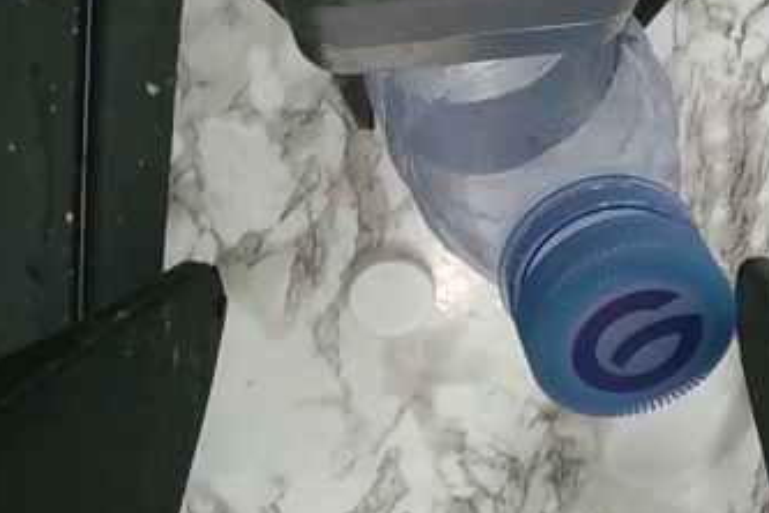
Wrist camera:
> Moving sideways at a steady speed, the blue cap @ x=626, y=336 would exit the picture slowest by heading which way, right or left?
left
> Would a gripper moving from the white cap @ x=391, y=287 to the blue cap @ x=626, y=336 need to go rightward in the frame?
yes
